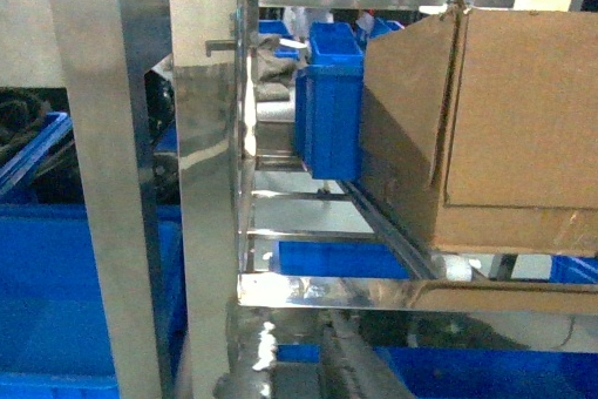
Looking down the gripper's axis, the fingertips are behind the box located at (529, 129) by 279 millimeters.
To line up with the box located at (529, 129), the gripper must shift right.
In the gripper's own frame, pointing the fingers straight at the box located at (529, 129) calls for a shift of 205 millimeters right and 56 millimeters down.
